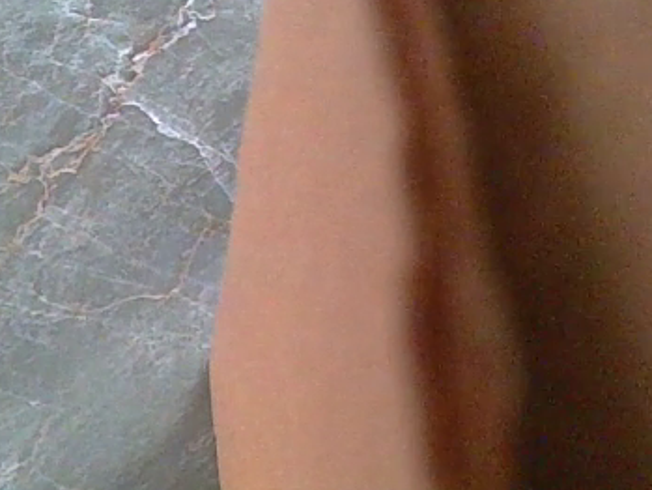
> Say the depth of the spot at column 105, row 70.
Around 124 millimeters.
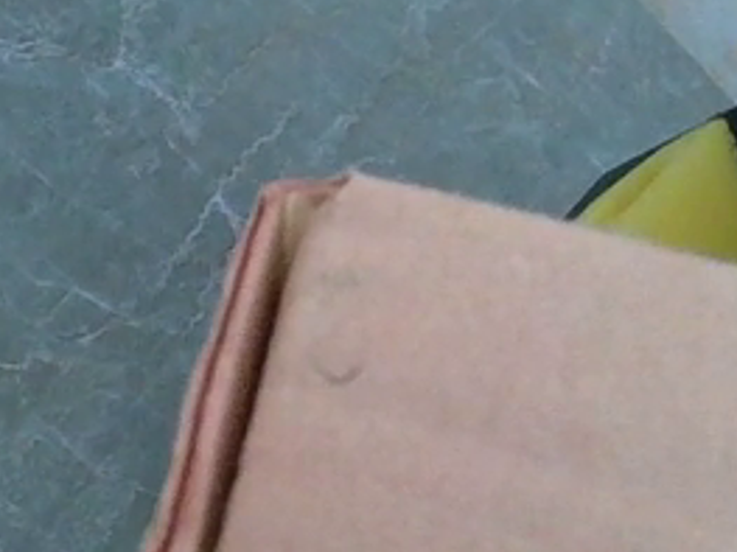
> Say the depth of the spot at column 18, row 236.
Around 216 millimeters.
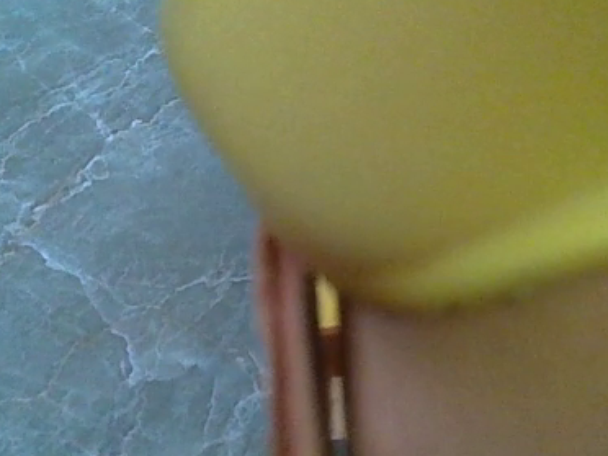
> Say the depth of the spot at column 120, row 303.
Around 130 millimeters.
